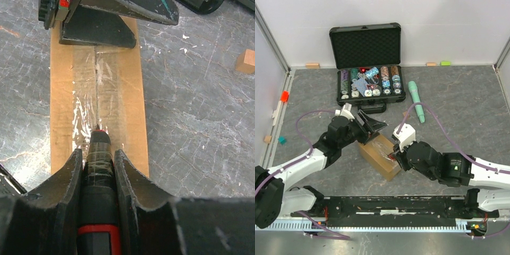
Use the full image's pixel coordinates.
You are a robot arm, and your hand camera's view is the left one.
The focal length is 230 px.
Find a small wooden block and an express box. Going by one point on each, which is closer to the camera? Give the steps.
Small wooden block: at (248, 60), depth ≈ 34.3 cm
Express box: at (128, 101), depth ≈ 23.6 cm
Comparison: 23.6 < 34.3
Answer: express box
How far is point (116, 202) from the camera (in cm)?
10.6
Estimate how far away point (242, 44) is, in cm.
37.5
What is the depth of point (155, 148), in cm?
34.5
